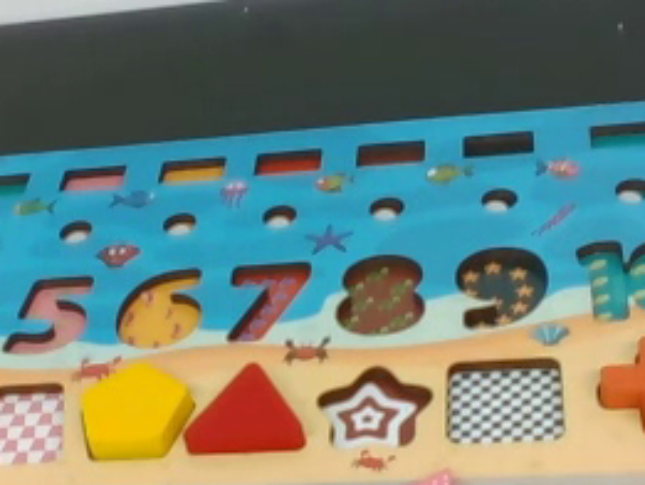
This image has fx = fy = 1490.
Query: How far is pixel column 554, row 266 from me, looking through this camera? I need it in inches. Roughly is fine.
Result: About 16 inches from the camera.
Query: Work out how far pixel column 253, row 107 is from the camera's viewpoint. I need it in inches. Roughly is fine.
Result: Close to 20 inches.
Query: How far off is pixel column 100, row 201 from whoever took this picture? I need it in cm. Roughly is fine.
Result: Pixel column 100, row 201 sits about 48 centimetres away.
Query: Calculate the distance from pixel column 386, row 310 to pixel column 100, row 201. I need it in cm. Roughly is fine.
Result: Close to 11 centimetres.
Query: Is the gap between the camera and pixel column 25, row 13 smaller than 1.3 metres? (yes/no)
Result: Yes.
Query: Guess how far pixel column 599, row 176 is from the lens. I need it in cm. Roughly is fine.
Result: The camera is 45 centimetres from pixel column 599, row 176.
